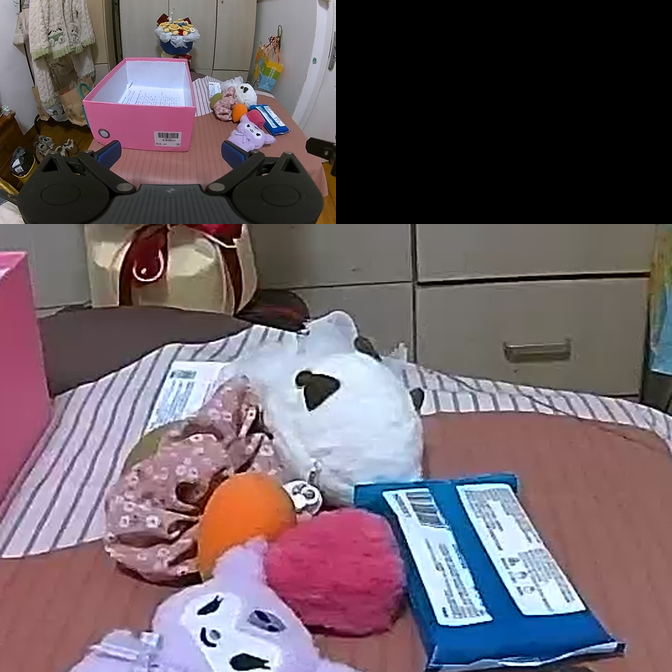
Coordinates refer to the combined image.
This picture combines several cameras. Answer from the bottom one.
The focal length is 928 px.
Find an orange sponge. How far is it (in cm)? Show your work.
Location: (247, 516)
Endpoints: (196, 540), (283, 489)
Apparent span = √((283 - 196)² + (540 - 489)²) = 101 px
True span ≈ 4.5 cm
Distance = focal length × true span / apparent span = 928 × 4.5 / 101 = 41.3 cm
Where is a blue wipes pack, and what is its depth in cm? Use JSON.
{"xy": [495, 578], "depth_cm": 38.3}
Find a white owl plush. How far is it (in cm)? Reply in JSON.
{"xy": [346, 404], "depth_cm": 44.1}
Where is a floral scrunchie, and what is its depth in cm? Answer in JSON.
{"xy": [179, 491], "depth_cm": 42.1}
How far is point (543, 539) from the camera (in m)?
0.437
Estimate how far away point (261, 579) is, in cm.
37.4
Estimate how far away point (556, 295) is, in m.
1.239
